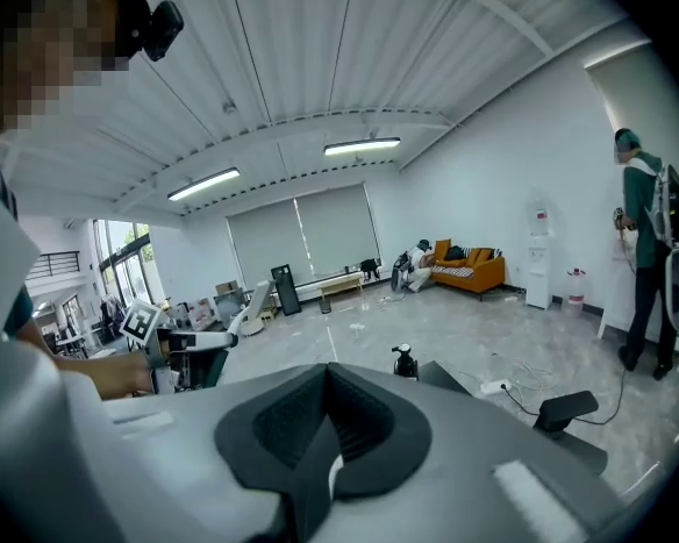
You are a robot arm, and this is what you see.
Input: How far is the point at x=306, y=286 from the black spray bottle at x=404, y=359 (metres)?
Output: 4.14 m
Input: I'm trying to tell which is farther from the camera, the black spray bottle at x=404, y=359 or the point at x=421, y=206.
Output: The point at x=421, y=206
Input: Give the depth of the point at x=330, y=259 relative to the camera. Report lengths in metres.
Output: 4.64 m
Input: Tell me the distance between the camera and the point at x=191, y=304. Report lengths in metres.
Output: 3.43 m
